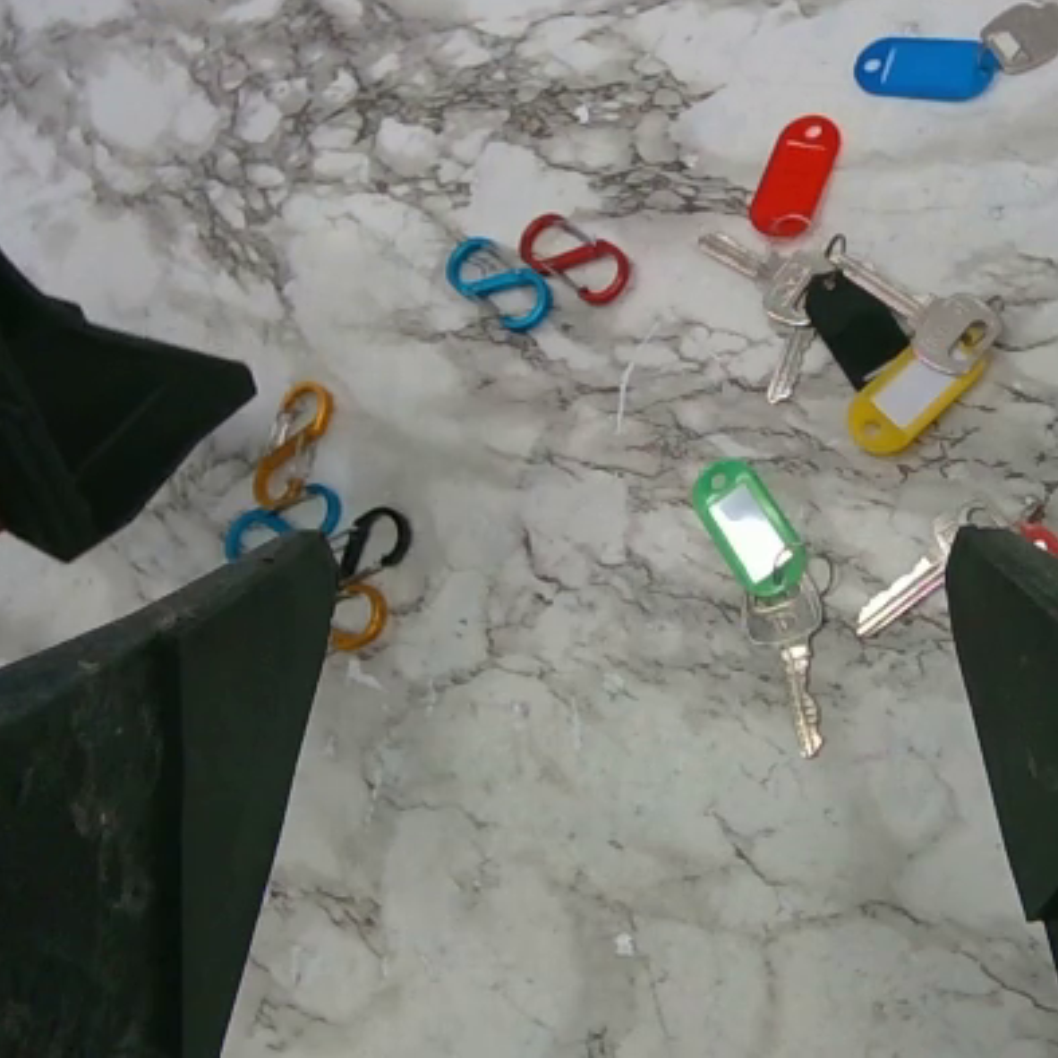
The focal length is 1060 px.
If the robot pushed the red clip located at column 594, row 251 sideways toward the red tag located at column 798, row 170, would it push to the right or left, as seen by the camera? right
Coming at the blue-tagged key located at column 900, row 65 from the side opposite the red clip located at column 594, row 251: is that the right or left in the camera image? right
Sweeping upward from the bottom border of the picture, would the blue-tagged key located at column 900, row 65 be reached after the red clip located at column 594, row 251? yes
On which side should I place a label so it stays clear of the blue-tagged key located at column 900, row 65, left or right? left
